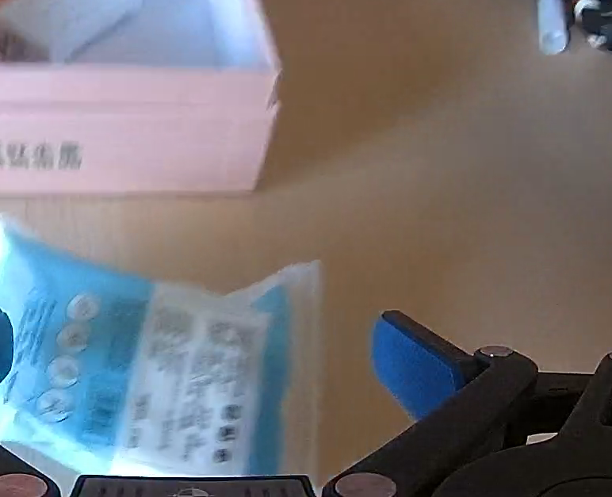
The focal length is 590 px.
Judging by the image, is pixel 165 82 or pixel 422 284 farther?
pixel 422 284

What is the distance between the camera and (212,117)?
0.220 meters

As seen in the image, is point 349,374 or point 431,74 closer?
point 349,374

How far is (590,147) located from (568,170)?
0.039 meters

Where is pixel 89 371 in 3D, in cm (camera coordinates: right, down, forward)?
(-6.0, 3.6, 16.0)

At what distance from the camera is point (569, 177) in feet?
1.117

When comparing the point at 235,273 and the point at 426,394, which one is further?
the point at 235,273

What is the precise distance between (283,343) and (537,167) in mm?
226

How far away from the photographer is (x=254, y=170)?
9.92 inches

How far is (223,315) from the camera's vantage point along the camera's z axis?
0.177 m

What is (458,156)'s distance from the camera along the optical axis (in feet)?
1.053

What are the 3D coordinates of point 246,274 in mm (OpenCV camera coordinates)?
(-24, 11, 244)

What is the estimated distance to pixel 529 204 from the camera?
316mm

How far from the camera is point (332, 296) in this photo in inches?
9.82

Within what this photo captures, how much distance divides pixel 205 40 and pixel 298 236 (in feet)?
0.438

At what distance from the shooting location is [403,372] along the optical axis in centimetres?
13.3

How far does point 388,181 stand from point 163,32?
0.149 meters
